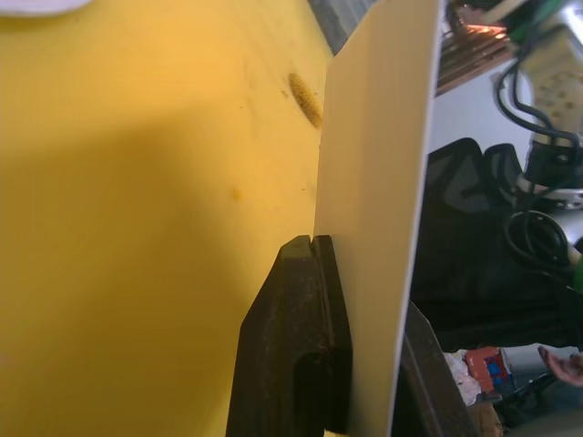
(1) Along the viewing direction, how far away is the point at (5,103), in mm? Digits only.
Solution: 84
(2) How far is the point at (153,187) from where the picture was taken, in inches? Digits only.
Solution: 4
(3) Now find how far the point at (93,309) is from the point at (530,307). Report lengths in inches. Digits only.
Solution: 28
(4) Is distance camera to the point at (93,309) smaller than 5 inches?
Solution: yep
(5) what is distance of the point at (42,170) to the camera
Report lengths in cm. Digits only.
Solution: 9
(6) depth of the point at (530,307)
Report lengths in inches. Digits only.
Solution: 24
